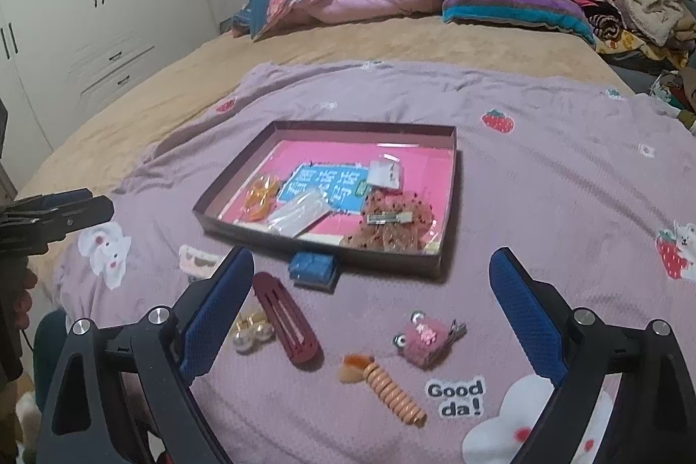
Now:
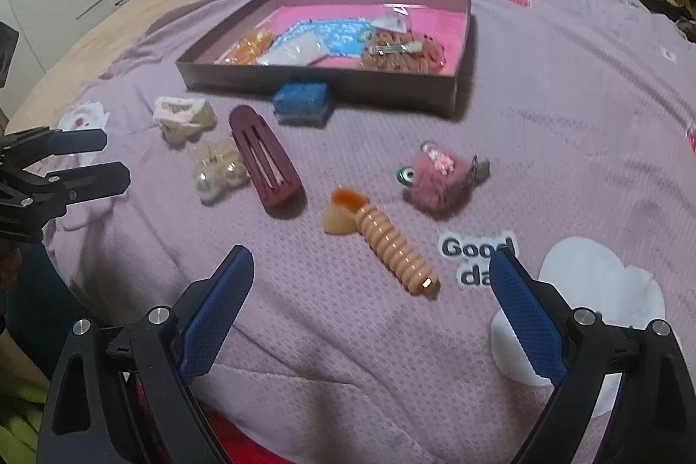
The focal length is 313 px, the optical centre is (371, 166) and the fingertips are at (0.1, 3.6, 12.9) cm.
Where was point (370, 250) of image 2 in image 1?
[375, 394]
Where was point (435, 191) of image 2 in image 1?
[422, 355]
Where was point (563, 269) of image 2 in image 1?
[521, 400]
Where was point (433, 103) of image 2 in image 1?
[421, 271]
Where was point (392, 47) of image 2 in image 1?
[386, 216]
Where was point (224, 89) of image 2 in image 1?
[240, 241]
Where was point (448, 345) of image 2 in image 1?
[432, 456]
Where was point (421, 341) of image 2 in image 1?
[413, 453]
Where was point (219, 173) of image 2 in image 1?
[250, 332]
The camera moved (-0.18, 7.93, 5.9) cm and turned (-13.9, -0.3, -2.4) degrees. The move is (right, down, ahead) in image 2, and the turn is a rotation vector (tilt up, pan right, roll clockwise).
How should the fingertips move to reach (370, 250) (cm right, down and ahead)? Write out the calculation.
Match in image 1: (375, 394)
Lens distortion: too large to triangulate
Estimated depth ≈ 17.9 cm
Right of the camera = (x − centre x) × depth / focal length = (370 − 371) × 17.9 / 313 = -0.1 cm
Down from the camera = (y − centre y) × depth / focal length = (250 − 166) × 17.9 / 313 = 4.8 cm
Offset = (right, down, depth) − fingertips = (-0.1, 4.8, 17.9) − (0.1, 3.6, 12.9) = (-0.2, 1.2, 5.0) cm
Is that point where the fingertips would close? no
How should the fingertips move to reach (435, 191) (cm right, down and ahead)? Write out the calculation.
Match in image 1: (422, 355)
Lens distortion: too large to triangulate
Estimated depth ≈ 17.8 cm
Right of the camera = (x − centre x) × depth / focal length = (435 − 371) × 17.8 / 313 = 3.6 cm
Down from the camera = (y − centre y) × depth / focal length = (191 − 166) × 17.8 / 313 = 1.4 cm
Offset = (right, down, depth) − fingertips = (3.6, 1.4, 17.8) − (0.1, 3.6, 12.9) = (3.5, -2.2, 4.9) cm
Is that point where the fingertips would close? no
